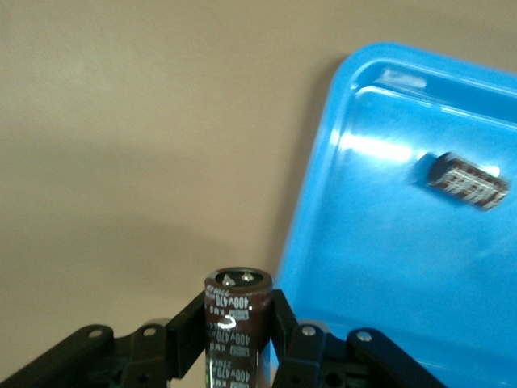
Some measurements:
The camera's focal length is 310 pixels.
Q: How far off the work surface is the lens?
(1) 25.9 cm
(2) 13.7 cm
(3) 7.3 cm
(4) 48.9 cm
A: (1)
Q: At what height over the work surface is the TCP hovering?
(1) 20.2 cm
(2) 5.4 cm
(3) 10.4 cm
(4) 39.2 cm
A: (3)
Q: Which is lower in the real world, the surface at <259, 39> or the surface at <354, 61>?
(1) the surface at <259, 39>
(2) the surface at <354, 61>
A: (1)
